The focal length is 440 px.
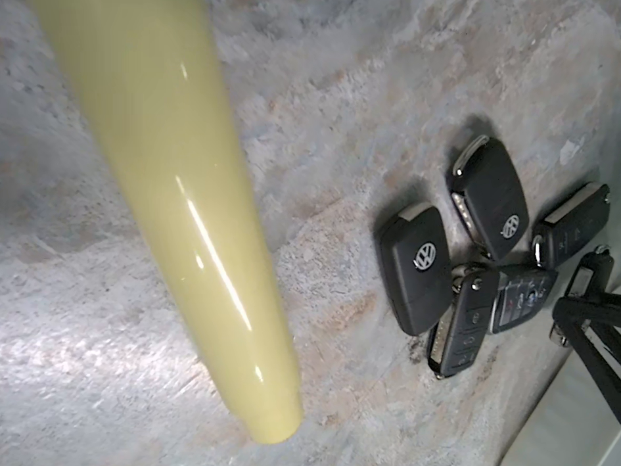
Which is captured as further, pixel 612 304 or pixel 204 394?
pixel 612 304

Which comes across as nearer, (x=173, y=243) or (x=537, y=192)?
(x=173, y=243)

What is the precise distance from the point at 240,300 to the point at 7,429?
0.271ft

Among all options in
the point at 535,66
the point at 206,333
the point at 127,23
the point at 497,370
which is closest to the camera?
the point at 127,23

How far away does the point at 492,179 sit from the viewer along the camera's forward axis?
0.206 meters

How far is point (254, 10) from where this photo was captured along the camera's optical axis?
0.141 meters

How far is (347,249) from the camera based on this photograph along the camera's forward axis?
192 mm

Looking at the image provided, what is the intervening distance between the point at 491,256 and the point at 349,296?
0.085m

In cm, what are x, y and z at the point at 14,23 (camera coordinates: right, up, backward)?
(-6.9, 4.6, -11.4)

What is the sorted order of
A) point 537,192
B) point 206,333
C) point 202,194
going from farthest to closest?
point 537,192 > point 206,333 > point 202,194

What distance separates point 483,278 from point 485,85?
90 millimetres

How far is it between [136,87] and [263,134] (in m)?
0.057

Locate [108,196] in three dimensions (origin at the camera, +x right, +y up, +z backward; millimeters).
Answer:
(-59, 9, -136)

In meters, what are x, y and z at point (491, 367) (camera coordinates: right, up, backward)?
(0.129, -0.089, -0.299)

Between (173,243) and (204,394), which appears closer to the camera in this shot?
(173,243)

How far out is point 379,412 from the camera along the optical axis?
24.6 cm

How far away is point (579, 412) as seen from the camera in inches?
13.15

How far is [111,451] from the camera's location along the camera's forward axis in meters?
0.163

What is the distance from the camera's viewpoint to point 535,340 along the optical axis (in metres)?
0.323

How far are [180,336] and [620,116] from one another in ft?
0.966

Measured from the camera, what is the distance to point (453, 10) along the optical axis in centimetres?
18.0

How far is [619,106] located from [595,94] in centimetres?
3.4

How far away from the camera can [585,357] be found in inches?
10.35
